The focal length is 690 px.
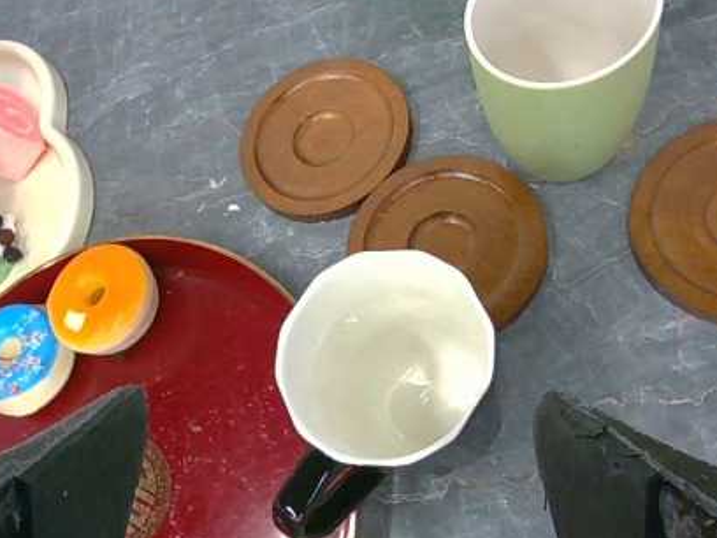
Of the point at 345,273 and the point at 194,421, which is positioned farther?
the point at 194,421

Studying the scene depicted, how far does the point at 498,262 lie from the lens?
36.5 centimetres

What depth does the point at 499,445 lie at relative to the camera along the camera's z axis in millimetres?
338

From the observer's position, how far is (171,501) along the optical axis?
370 mm

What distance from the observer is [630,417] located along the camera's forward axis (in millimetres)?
326

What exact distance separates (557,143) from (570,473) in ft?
0.772

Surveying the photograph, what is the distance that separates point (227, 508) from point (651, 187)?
0.913 ft

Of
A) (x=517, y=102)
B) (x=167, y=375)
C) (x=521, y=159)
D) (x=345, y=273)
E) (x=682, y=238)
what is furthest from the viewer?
(x=167, y=375)

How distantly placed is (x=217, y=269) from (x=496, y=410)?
18.1 centimetres

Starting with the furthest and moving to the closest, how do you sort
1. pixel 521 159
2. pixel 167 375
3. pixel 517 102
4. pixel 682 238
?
1. pixel 167 375
2. pixel 521 159
3. pixel 682 238
4. pixel 517 102

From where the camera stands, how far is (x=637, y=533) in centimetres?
9.7

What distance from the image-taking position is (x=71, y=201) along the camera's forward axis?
461mm

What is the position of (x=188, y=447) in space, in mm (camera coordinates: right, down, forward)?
(-96, 101, 380)

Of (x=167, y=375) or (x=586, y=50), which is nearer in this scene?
(x=586, y=50)

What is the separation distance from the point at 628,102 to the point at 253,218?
0.735 ft

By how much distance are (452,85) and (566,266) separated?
0.451 ft

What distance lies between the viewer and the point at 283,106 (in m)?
0.448

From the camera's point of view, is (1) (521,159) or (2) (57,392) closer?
(1) (521,159)

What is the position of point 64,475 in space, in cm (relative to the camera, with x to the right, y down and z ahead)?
(-4.6, 3.2, 10.5)

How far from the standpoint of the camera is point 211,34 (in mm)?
504

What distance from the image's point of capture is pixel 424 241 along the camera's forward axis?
0.387 metres

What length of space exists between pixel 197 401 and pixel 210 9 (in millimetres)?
293

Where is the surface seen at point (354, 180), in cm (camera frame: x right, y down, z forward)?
(-0.3, -5.2, 41.0)
